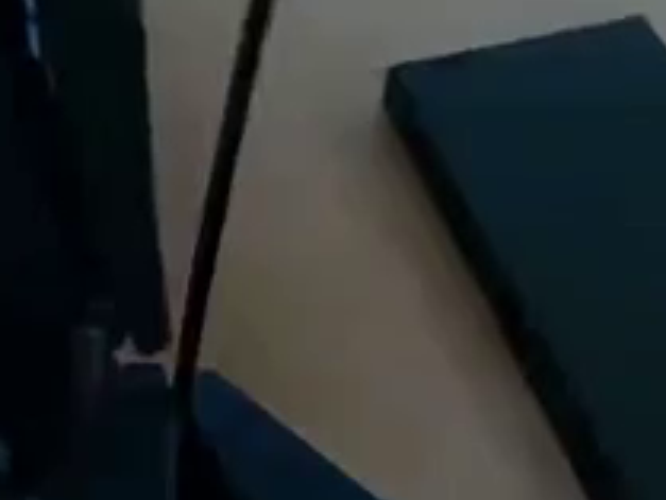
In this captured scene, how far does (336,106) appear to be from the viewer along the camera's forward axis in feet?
0.617

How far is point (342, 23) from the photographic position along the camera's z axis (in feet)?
0.657

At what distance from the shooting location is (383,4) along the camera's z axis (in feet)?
0.669

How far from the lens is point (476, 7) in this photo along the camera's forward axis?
0.674 ft

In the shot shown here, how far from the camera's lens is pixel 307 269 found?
0.167 m

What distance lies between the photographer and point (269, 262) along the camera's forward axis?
167mm

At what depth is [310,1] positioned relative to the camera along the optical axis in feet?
0.667

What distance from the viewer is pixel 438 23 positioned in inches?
7.95
